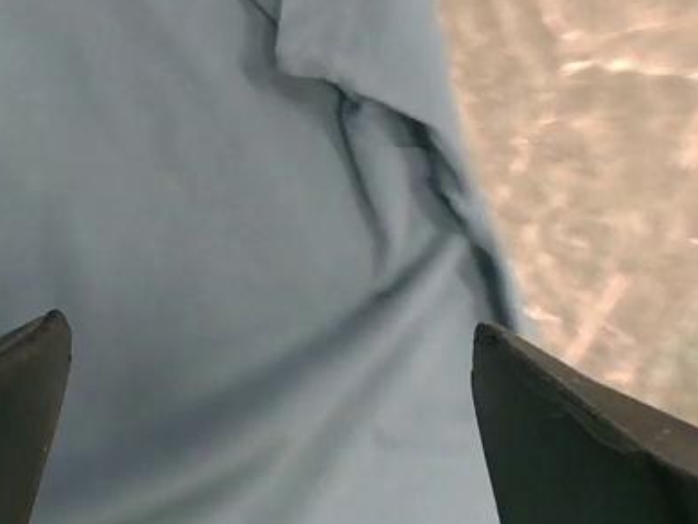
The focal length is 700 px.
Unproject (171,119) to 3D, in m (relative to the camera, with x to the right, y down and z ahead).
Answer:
(-0.062, -0.050, 0.240)

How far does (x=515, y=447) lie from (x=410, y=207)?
0.205m

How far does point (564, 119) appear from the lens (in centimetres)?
37.5

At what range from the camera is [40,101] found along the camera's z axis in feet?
0.695

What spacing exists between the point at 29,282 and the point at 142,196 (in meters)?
0.047

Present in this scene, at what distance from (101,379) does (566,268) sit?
0.869ft

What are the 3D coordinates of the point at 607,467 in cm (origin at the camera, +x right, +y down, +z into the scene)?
(3.1, 2.5, 8.7)

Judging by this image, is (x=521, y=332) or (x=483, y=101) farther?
(x=521, y=332)

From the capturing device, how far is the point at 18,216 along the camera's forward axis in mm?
214

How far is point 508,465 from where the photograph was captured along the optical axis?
4.96 inches

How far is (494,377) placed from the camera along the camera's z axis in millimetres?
135

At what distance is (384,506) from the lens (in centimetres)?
34.8

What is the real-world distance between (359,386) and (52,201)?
161mm

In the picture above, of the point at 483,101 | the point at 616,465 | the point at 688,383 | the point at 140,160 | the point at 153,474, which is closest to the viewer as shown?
the point at 616,465

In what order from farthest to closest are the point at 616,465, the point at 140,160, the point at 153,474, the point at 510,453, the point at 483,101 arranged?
the point at 483,101, the point at 153,474, the point at 140,160, the point at 510,453, the point at 616,465

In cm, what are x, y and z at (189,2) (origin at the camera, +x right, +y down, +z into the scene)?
(-5.5, -8.9, 23.6)

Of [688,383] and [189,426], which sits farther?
[688,383]

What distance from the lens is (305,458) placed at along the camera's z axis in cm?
30.9

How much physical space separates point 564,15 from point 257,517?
0.927 ft

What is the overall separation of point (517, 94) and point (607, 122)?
7.9cm

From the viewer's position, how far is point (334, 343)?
30.6cm

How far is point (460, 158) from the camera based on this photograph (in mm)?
333

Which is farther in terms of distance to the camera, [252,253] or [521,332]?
[521,332]
